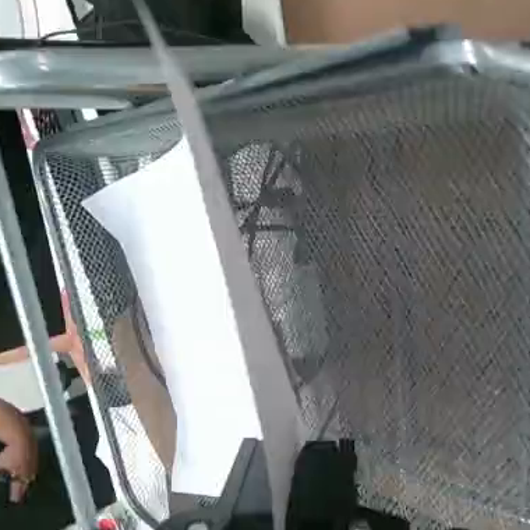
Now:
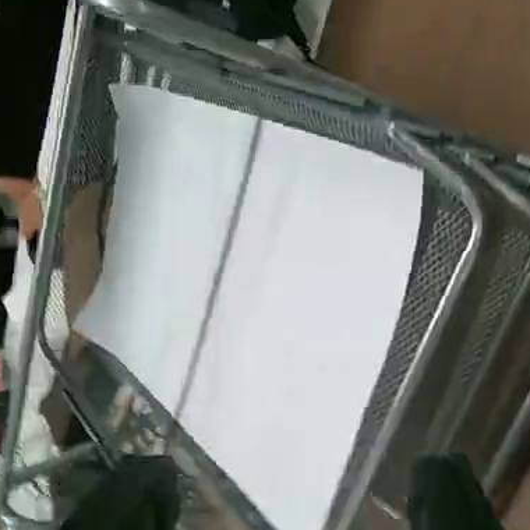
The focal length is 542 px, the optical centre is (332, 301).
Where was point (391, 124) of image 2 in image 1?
[466, 46]
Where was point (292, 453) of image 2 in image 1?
out of view
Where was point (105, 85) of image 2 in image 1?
[79, 202]
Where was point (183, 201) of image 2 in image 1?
[215, 291]
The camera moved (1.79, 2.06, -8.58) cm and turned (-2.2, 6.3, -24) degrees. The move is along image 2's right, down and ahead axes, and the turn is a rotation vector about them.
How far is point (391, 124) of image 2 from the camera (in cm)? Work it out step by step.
In image 1: (466, 46)
Lens distortion: small
Corrected for the turn = (466, 46) rotated by (2.2, -6.3, 24) degrees = (502, 93)
Parallax in x = 502 − 391 = 111 px
Pixels from centre = 502 − 332 = 170 px
Depth = (focal length × move right − pixels from centre × move ahead) / parallax = (542 × 1.79 − 170 × (-8.58)) / 111 = (970.18 − (-1458.6)) / 111 = 2428.78 / 111 = 21.9 cm
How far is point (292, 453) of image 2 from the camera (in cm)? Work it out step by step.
In image 1: out of view, so can't triangulate
Depth by eye ≈ 29.4 cm
